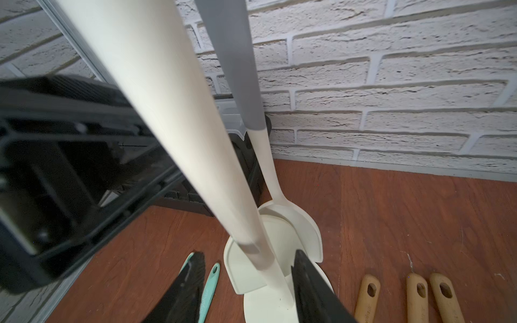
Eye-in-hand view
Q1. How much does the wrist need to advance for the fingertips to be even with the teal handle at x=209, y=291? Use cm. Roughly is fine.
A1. 12 cm

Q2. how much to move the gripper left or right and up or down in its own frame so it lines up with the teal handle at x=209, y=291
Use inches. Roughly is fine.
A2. 3 in left; 9 in down

